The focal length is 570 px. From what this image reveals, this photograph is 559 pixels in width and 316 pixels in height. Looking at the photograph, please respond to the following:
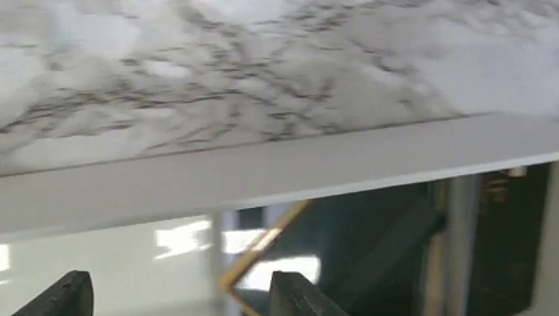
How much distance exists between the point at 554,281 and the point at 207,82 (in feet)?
0.59

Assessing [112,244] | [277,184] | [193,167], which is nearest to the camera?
[277,184]

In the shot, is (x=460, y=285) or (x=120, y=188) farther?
(x=460, y=285)

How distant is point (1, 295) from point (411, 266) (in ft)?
0.60

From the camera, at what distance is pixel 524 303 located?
277 millimetres

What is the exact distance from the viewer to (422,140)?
9.55 inches

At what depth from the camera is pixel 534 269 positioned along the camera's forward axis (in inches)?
10.87

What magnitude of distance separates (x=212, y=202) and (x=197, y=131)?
0.07 meters

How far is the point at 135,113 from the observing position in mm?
233

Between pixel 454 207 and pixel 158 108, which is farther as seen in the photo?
pixel 454 207

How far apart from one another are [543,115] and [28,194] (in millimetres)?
240

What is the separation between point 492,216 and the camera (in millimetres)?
262

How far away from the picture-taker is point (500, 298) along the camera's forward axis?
0.892 ft

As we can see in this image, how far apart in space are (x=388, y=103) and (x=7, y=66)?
0.534ft

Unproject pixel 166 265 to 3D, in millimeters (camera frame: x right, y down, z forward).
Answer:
(-51, 48, 251)

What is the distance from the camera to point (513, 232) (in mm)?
268

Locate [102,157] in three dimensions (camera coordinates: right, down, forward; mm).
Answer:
(-74, 0, 233)

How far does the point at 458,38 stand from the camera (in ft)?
0.89

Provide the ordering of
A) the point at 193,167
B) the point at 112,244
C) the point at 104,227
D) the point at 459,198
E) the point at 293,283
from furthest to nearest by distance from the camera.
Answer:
the point at 459,198
the point at 112,244
the point at 193,167
the point at 104,227
the point at 293,283

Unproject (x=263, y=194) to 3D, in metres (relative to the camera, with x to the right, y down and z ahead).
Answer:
(-0.006, 0.012, 0.180)

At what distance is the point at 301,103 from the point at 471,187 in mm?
82

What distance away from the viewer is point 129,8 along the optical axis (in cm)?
22.4
